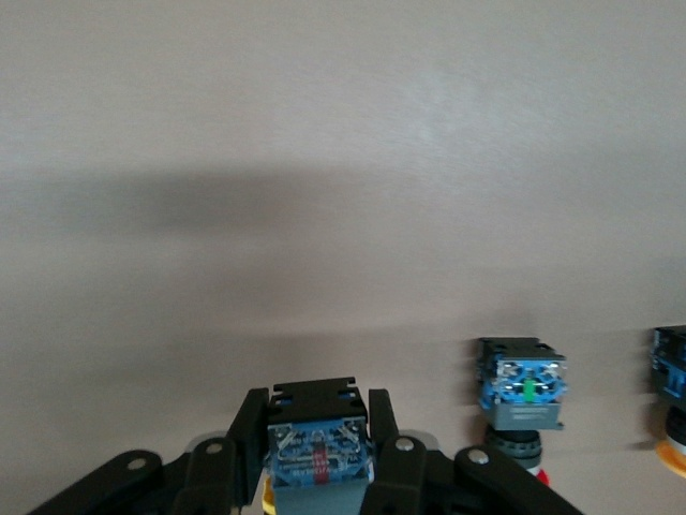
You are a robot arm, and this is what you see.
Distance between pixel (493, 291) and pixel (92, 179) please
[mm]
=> 205 mm.
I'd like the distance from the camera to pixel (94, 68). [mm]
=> 184 mm.
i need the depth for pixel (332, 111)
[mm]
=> 192 mm.
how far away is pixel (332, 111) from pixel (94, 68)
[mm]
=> 108 mm.
